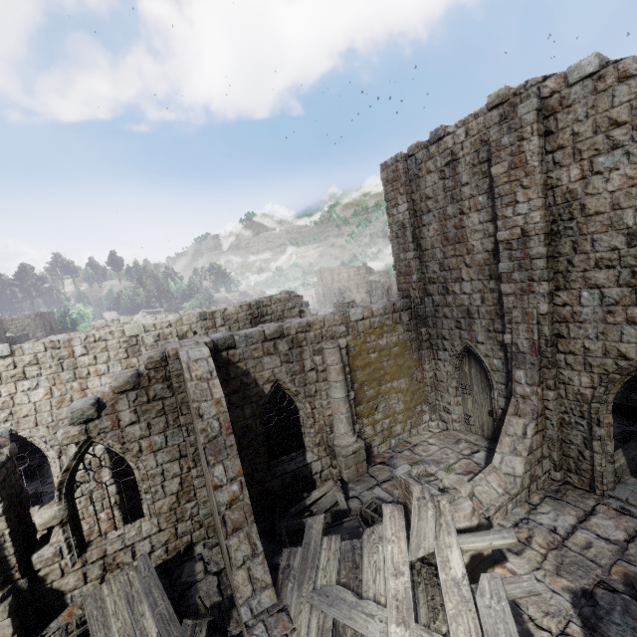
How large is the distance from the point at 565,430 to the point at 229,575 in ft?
33.9

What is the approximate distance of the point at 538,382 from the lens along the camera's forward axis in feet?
31.7

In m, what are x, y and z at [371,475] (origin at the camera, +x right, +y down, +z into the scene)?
(1.96, 5.77, 11.72)

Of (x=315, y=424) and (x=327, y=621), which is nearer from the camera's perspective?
(x=327, y=621)

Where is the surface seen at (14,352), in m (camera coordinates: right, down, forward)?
(-10.02, 1.13, 10.50)

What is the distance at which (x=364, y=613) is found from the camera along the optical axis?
18.6 feet

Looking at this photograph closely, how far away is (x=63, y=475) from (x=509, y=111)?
15946 millimetres

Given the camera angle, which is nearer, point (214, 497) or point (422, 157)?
point (214, 497)

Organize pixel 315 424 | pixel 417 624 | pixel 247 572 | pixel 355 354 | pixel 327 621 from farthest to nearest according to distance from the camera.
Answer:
pixel 355 354, pixel 315 424, pixel 247 572, pixel 327 621, pixel 417 624

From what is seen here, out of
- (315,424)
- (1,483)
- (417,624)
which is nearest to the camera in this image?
(417,624)

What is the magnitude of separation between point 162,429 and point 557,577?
1042 centimetres

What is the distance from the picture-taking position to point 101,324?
64.4 ft

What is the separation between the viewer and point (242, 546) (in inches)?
269

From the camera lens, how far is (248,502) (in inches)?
285

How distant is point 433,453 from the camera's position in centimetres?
1254

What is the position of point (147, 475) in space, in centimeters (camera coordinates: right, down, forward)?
(-486, 446, 907)

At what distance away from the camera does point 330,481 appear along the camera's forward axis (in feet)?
35.6

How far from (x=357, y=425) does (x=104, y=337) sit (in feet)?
32.9

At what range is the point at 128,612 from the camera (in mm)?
7180

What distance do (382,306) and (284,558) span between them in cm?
894

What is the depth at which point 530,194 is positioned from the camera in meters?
9.07

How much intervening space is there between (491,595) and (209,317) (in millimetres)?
12166

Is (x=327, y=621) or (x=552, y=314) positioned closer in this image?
(x=327, y=621)
